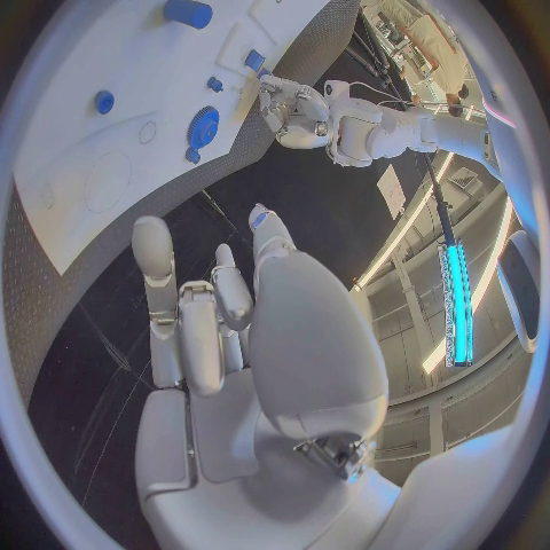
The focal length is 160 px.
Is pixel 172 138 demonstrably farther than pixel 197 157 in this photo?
No

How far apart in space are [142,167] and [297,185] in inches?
36.51

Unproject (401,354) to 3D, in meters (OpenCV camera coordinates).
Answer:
(2.241, 1.100, 1.933)

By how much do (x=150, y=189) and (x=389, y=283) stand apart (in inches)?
131.79

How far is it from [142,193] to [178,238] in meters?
0.61

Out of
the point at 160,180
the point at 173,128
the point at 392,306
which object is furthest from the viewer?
the point at 392,306

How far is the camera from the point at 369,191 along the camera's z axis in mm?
937

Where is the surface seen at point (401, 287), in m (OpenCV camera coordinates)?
(2.436, 0.190, 2.252)

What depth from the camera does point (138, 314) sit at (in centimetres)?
52.0

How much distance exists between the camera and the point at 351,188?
3.064 ft

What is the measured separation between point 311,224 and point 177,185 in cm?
89.9

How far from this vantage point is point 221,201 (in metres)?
0.92

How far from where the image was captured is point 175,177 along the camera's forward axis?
0.22 meters

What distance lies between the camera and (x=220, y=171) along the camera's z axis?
1.307 feet

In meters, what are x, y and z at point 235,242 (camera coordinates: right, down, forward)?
(-0.215, -0.158, 0.932)

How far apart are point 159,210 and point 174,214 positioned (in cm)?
53.7

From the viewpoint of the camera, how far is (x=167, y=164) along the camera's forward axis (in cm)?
18.2

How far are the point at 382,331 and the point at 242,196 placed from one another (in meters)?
3.00

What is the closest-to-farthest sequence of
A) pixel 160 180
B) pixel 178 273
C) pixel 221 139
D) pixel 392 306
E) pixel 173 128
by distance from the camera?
1. pixel 173 128
2. pixel 160 180
3. pixel 221 139
4. pixel 178 273
5. pixel 392 306

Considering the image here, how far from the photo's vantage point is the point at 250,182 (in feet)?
2.98

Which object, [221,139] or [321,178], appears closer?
[221,139]

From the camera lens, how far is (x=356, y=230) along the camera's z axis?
1.02 m
